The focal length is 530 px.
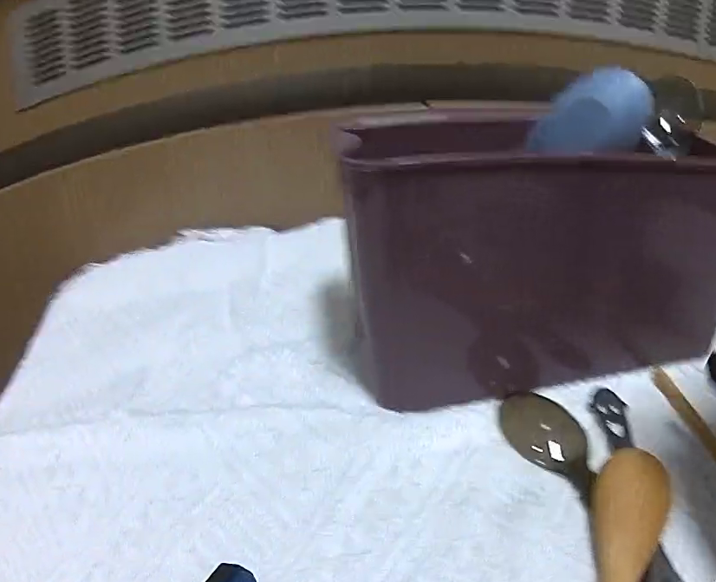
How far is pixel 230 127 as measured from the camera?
13.89 inches

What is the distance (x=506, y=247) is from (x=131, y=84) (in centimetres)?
28.9

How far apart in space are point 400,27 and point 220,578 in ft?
1.060

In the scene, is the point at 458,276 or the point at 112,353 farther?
the point at 112,353

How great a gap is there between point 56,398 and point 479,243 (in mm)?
228

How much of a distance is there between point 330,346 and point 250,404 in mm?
52

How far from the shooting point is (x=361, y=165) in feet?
0.554

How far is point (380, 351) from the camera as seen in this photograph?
20.5 cm

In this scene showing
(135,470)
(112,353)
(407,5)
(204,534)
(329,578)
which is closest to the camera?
(329,578)

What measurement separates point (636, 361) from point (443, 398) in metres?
0.094

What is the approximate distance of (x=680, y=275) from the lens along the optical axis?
199 millimetres

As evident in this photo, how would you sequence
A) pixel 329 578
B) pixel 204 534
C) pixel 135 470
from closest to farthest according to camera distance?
pixel 329 578, pixel 204 534, pixel 135 470

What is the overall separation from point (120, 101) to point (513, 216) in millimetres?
293

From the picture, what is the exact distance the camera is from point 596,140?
0.562 feet

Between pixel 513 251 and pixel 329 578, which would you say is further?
pixel 513 251

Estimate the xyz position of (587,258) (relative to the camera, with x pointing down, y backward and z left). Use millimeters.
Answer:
(-14, -189, -85)

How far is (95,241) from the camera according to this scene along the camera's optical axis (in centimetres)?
38.1

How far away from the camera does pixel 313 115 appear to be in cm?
35.1

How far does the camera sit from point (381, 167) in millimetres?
167

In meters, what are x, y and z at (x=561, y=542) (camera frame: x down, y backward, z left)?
(0.082, -0.151, -0.065)

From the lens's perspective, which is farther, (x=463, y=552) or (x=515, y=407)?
(x=515, y=407)

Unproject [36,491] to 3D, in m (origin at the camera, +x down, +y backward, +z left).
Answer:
(0.077, -0.198, 0.151)

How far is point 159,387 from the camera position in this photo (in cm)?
24.9
